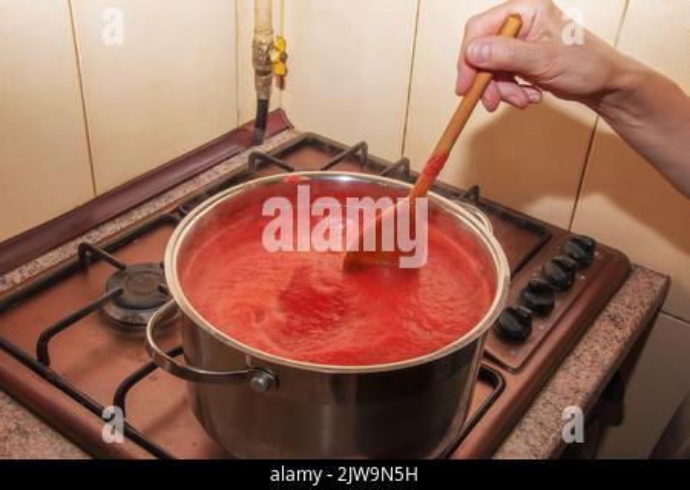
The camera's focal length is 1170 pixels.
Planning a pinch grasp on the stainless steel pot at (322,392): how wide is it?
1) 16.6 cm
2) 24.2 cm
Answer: 2
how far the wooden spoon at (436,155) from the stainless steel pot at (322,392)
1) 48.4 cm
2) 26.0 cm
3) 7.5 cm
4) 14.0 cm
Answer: 2
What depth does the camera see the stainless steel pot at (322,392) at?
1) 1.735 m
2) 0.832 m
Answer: 2
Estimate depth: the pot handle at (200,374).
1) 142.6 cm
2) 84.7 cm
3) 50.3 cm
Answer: 2
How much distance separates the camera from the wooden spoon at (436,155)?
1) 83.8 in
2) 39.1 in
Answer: 2
